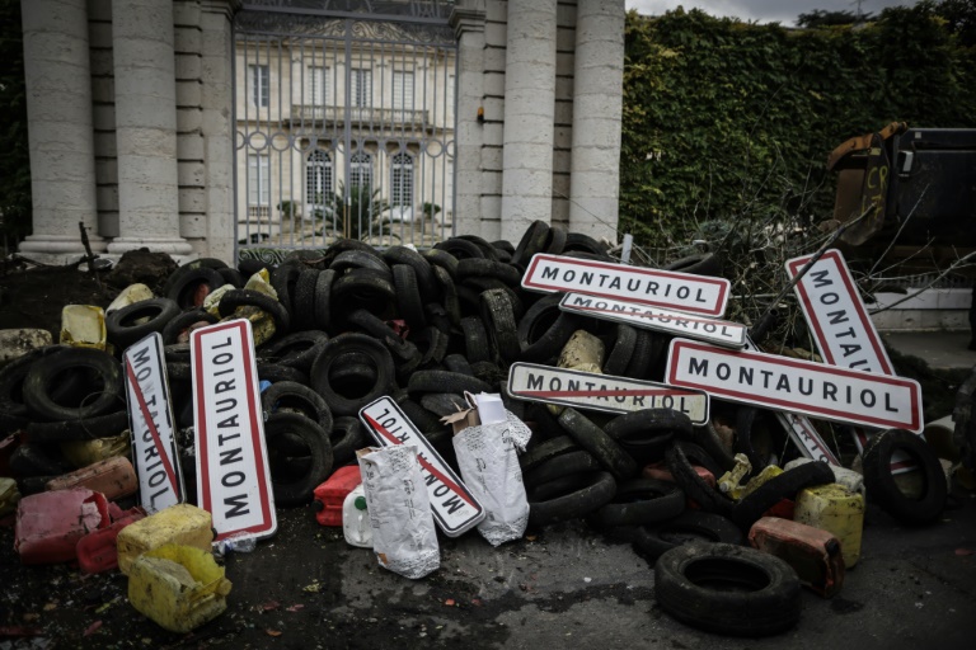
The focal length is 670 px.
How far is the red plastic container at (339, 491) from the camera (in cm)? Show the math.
Edges: (348, 465), (321, 525)
Physical size ≈ 37.0 cm
Apparent size = √((348 − 321)² + (525 − 465)²) = 66 px
Depth = focal length × physical size / apparent size = 670 × 37.0 / 66 = 375.6 cm
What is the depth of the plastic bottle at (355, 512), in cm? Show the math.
Edges: (356, 486), (369, 548)
Physical size ≈ 33.7 cm
Apparent size = √((369 − 356)² + (548 − 486)²) = 63 px
Depth = focal length × physical size / apparent size = 670 × 33.7 / 63 = 358.4 cm
